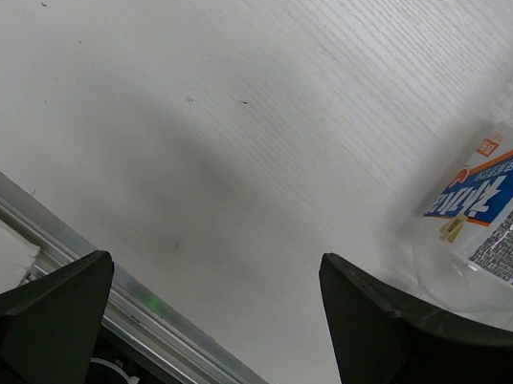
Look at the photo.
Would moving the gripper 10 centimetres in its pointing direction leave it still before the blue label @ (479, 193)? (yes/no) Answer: No
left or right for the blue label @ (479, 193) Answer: Right for the blue label @ (479, 193).
